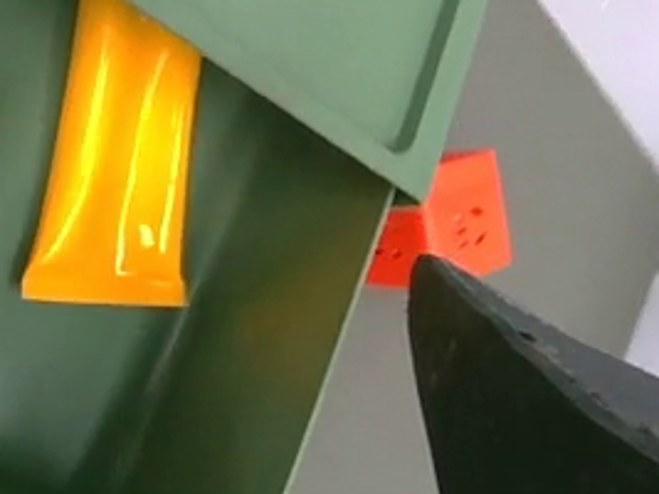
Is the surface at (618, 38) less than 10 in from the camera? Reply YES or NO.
NO
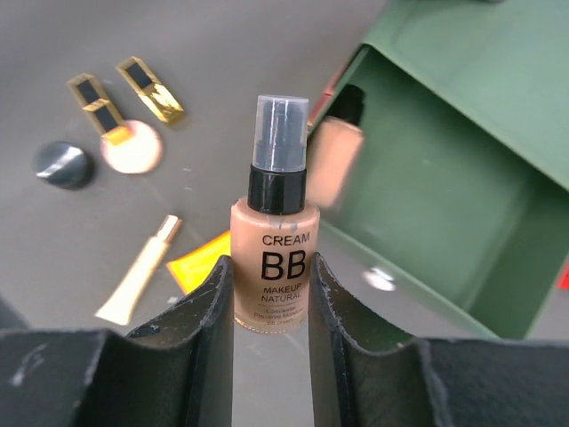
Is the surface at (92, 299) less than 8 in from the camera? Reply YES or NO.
NO
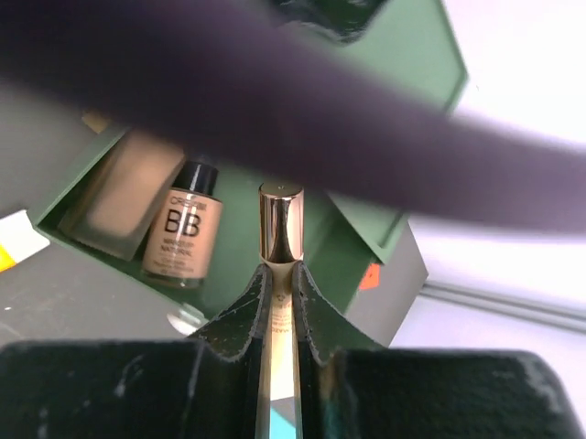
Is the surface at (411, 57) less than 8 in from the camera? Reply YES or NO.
NO
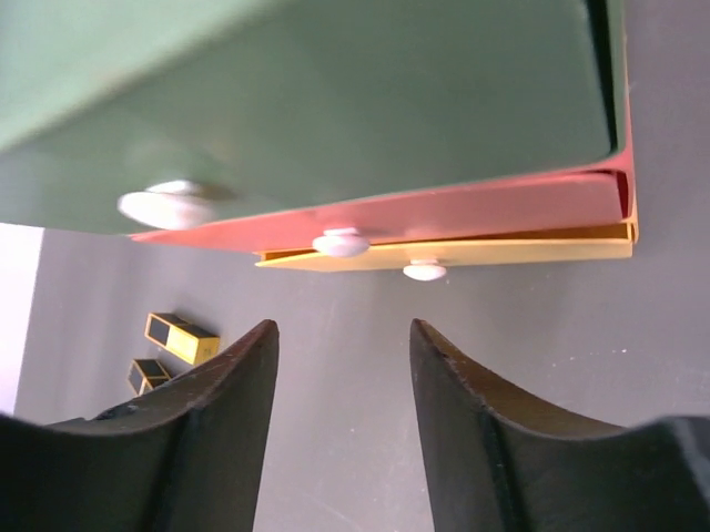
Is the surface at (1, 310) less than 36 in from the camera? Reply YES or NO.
YES
